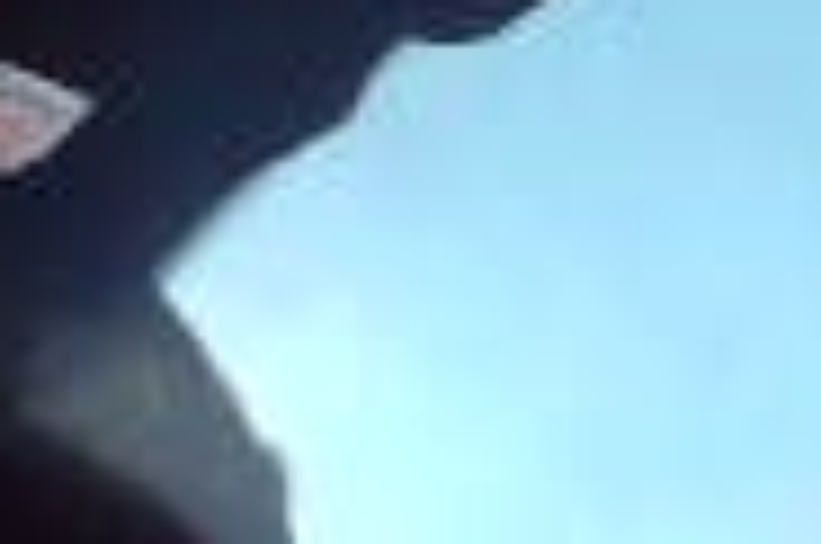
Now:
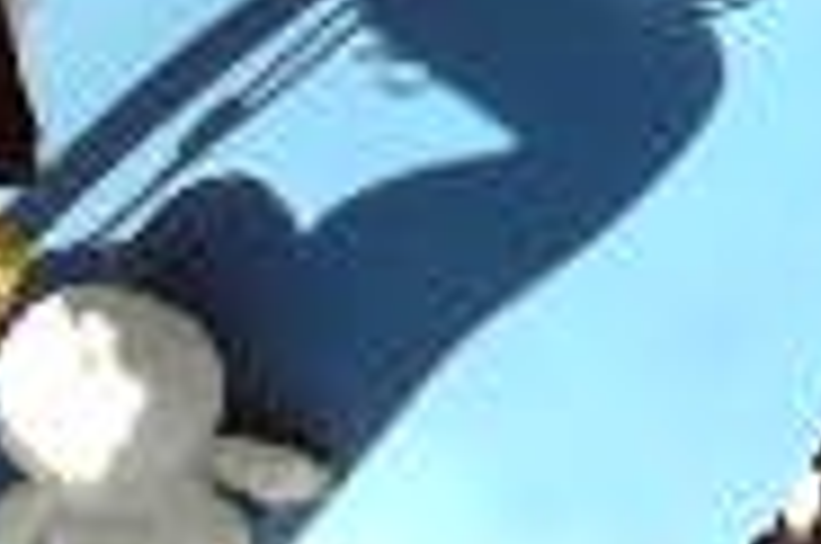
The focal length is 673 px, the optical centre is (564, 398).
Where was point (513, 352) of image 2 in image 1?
[703, 37]
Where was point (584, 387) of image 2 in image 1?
out of view
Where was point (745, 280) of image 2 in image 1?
out of view
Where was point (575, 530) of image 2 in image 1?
[725, 542]
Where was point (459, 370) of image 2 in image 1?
[532, 49]
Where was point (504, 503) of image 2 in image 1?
[584, 482]
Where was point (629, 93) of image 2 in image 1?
out of view
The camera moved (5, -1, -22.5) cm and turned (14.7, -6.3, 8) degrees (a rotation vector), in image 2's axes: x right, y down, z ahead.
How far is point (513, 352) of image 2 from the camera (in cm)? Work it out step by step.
Match in image 1: (703, 37)
Lens distortion: too large to triangulate
Estimated depth ≈ 32.6 cm
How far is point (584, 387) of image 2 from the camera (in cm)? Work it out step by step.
Match in image 1: out of view, so can't triangulate
Estimated depth ≈ 34.1 cm
